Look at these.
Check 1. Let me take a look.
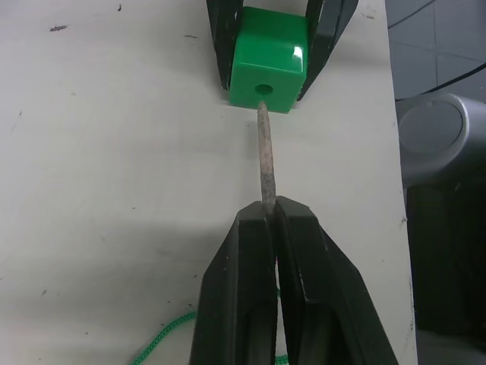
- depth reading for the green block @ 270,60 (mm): 112
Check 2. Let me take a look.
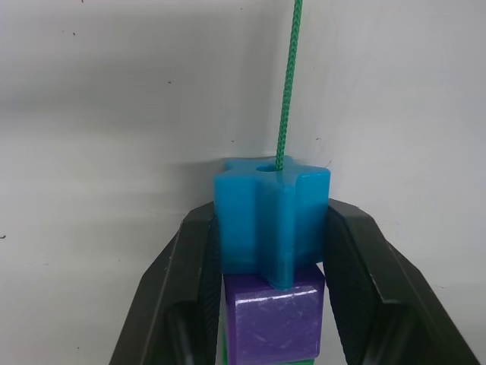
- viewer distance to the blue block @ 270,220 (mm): 78
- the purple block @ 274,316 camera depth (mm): 83
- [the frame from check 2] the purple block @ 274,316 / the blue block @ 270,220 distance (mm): 28
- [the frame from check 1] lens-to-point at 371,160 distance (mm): 132
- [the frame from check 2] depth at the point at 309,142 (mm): 106
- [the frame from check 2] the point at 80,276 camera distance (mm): 118
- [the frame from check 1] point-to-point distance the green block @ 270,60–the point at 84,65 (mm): 84
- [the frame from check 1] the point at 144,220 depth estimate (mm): 114
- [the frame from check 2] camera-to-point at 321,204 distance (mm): 83
